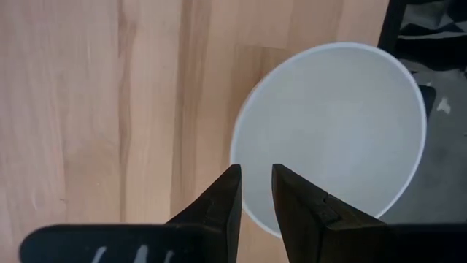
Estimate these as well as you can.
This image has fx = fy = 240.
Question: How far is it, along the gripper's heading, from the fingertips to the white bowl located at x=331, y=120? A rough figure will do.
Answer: 0.13 m

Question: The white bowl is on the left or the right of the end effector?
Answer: right

